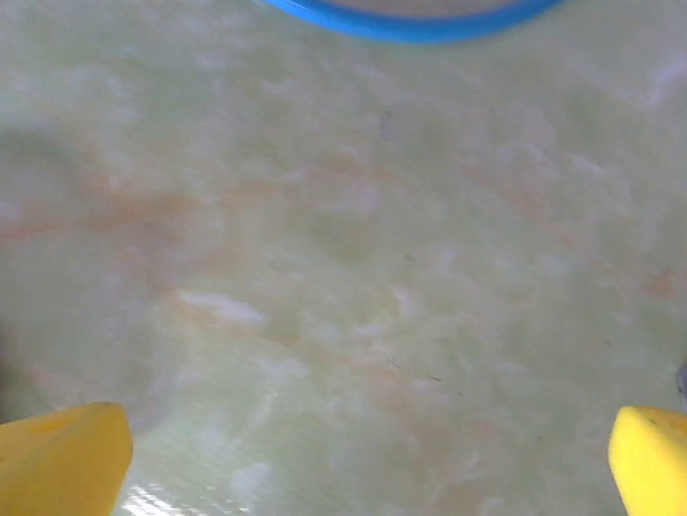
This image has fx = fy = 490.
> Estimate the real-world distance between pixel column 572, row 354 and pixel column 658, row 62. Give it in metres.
Looks like 0.127 m.
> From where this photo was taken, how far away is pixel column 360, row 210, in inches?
Approximately 7.1 in.
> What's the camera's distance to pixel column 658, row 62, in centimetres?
Estimated at 19.4 cm.
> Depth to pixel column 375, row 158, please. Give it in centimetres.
About 18.0 cm.
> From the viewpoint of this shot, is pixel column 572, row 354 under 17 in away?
yes
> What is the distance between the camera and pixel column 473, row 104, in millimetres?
About 184 mm.
